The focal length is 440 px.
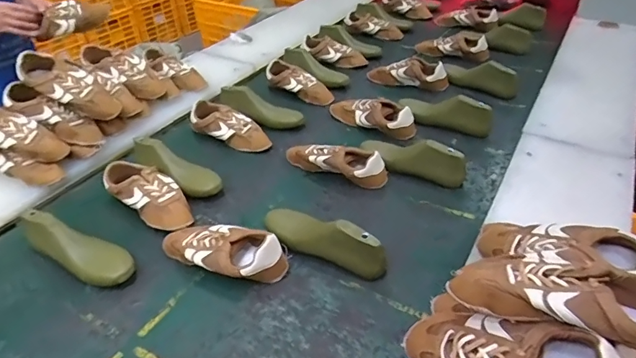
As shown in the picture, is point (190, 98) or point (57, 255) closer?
point (57, 255)

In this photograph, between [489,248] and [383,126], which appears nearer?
[489,248]

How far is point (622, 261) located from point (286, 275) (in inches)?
21.57

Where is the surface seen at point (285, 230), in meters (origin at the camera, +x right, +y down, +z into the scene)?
(-0.060, 0.096, 0.827)

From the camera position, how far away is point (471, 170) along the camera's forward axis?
1023mm

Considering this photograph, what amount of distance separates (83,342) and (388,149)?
2.286ft

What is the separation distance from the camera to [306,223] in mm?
800

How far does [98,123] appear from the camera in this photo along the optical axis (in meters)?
1.084

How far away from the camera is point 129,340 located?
720 millimetres

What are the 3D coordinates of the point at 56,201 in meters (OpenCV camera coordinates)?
(-0.556, 0.047, 0.965)

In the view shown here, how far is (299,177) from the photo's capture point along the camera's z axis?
1029 mm

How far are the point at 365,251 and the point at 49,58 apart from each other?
2.937 ft

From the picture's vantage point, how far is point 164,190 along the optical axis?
92.3 centimetres

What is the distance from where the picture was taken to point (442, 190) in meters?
0.960

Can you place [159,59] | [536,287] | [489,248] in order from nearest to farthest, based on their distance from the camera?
[536,287]
[489,248]
[159,59]

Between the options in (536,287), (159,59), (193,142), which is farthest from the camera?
(159,59)

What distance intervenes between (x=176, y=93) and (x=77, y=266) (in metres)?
0.566

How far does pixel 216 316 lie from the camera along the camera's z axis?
2.469ft

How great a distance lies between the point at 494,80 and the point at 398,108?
36.9 centimetres

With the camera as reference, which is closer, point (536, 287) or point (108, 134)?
point (536, 287)

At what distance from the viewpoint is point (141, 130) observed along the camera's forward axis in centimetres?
115.4

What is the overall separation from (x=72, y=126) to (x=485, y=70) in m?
1.136

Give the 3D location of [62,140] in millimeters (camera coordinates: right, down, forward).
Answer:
(-571, -87, 1009)
